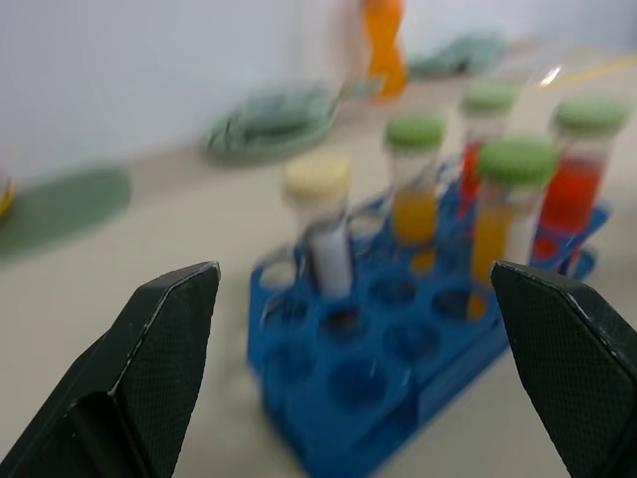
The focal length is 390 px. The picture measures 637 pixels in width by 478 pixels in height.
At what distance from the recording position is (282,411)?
0.599 ft

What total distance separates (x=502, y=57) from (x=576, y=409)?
0.838m

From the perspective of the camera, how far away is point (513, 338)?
9.2cm

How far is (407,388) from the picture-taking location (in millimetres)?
179

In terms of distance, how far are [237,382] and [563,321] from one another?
20.9 centimetres

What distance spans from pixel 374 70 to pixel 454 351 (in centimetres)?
55.8

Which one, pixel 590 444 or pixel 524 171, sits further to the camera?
pixel 524 171

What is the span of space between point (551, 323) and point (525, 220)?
131mm

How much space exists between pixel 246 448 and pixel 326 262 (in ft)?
0.356

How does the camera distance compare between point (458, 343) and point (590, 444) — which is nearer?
point (590, 444)

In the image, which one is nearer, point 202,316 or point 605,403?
point 605,403

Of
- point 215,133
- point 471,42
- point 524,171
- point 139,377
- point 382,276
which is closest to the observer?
point 139,377

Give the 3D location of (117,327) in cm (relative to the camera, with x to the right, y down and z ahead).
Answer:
(-3.4, 1.5, 6.7)

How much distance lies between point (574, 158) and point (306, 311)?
17.4cm

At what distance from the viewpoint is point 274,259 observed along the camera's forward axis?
0.890ft

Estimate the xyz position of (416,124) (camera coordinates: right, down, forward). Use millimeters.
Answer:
(57, -68, 229)

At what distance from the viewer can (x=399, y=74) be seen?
2.124 feet

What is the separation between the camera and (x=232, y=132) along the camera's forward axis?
54.5 centimetres

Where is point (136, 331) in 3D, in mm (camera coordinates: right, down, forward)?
(-30, 15, 66)

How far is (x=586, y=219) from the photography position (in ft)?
0.791

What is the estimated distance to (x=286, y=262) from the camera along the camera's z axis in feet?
0.876

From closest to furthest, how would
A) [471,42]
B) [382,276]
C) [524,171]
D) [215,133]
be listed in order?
[524,171] → [382,276] → [215,133] → [471,42]

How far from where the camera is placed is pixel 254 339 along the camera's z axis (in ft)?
0.704
